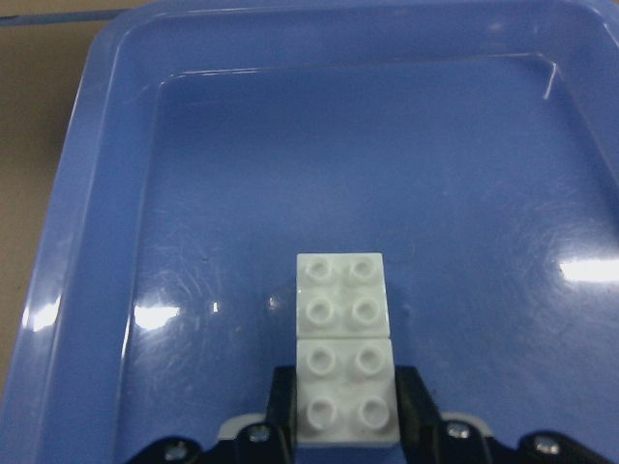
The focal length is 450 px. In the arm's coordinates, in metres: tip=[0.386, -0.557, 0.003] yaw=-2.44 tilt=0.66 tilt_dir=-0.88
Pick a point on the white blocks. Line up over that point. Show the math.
White blocks: at (346, 339)
Going straight down, the gripper lands at: (345, 396)
Gap right in the image ≈ 0.000 m
Gap up in the image ≈ 0.013 m
Image right, in the arm's axes = (cos(yaw), sin(yaw)) = (cos(-2.44), sin(-2.44)) = (-0.764, -0.645)
Image up, in the arm's axes = (-sin(yaw), cos(yaw)) = (0.645, -0.764)
Move = gap right × image right + gap up × image up = 0.000 × (-0.764, -0.645) + 0.013 × (0.645, -0.764) = (0.008, -0.010) m
New position = tip + move = (0.386, -0.557) + (0.008, -0.010) = (0.394, -0.567) m
Length of the move = √(0.008² + (-0.010)²) = 0.013 m
Lined up already (within 0.02 m)? 0.013 < 0.02, so yes
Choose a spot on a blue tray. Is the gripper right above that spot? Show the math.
Blue tray: at (88, 241)
Going straight down, the gripper lands at: (345, 396)
Gap right in the image ≈ -0.094 m
Gap up in the image ≈ 0.051 m
Image right, in the arm's axes = (cos(yaw), sin(yaw)) = (cos(-2.44), sin(-2.44)) = (-0.764, -0.645)
Image up, in the arm's axes = (-sin(yaw), cos(yaw)) = (0.645, -0.764)
Move = gap right × image right + gap up × image up = -0.094 × (-0.764, -0.645) + 0.051 × (0.645, -0.764) = (0.105, 0.022) m
New position = tip + move = (0.386, -0.557) + (0.105, 0.022) = (0.491, -0.535) m
Length of the move = √(0.105² + 0.022²) = 0.107 m
Lined up (within 0.02 m)? 0.107 ≥ 0.02, so no
